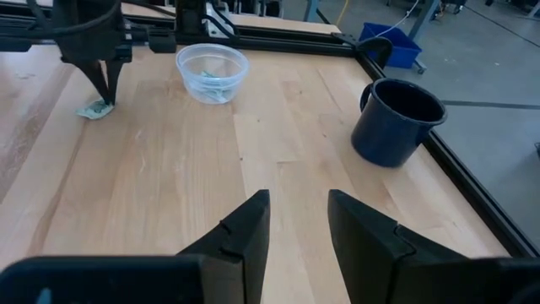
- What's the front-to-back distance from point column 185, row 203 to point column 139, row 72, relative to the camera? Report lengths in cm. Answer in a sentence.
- With point column 185, row 203 set to zero depth, point column 139, row 72 sits at 14.7 cm.
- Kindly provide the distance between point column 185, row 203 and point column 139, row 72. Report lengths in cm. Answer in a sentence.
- A string stretched from point column 185, row 203 to point column 139, row 72 would measure 26.4 cm.
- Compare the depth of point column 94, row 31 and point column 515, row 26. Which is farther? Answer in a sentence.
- Comparing point column 94, row 31 with point column 515, row 26, the object at greater depth is point column 515, row 26.
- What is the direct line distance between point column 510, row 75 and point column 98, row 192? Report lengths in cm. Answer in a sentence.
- Between point column 510, row 75 and point column 98, row 192, the distance is 392.0 cm.
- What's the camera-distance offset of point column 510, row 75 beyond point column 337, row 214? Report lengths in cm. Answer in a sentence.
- How much farther point column 510, row 75 is than point column 337, row 214 from the camera: 282.7 cm.
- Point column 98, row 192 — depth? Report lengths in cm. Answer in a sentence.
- The camera sees point column 98, row 192 at a depth of 27.7 cm.
